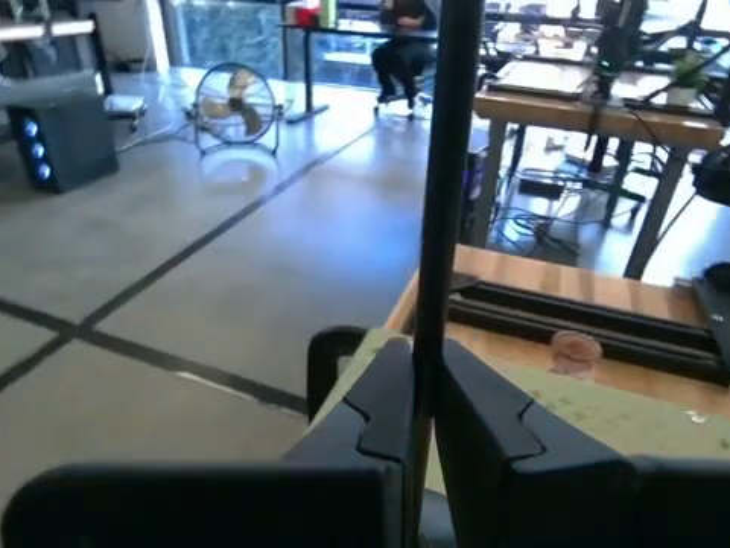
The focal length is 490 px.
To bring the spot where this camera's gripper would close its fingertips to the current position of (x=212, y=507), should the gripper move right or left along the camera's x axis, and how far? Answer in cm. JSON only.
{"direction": "left", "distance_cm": 2.4}

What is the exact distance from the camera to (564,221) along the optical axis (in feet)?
8.635

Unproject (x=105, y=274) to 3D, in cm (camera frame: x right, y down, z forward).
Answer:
(-110.9, 0.4, 213.1)

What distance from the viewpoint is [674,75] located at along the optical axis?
164.6 cm

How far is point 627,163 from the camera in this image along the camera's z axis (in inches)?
110.78

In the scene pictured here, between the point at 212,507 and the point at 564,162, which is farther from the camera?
the point at 564,162

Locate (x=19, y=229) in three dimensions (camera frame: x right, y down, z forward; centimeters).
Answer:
(-171.6, -22.2, 247.5)

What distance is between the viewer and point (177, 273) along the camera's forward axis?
216.5cm

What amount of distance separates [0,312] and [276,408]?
118.9 centimetres

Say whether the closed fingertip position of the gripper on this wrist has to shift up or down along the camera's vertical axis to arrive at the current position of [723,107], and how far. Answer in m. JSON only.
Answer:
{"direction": "up", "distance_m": 0.551}

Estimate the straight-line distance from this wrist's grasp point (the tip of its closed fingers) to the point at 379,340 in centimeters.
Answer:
20.7

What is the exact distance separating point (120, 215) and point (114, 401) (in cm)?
141.2

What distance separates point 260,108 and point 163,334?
2404mm

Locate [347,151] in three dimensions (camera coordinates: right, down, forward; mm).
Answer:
(-128, -911, 3690)

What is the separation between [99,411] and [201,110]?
2.704 metres

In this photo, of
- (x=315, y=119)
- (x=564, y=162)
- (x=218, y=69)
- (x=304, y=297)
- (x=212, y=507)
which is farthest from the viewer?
(x=315, y=119)

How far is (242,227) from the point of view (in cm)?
256.8

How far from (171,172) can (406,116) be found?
2317 mm

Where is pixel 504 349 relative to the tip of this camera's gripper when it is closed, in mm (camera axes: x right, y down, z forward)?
(136, 60, 414)

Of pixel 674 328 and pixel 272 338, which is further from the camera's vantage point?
pixel 272 338

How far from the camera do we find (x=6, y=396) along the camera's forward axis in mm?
1522

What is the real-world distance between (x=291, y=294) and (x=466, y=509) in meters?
2.011

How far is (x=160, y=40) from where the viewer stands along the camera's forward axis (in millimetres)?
4594

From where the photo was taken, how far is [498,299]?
0.575m

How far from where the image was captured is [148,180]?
3066 mm

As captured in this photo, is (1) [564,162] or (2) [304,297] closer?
(2) [304,297]

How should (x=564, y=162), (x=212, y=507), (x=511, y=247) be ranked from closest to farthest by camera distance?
(x=212, y=507) < (x=511, y=247) < (x=564, y=162)
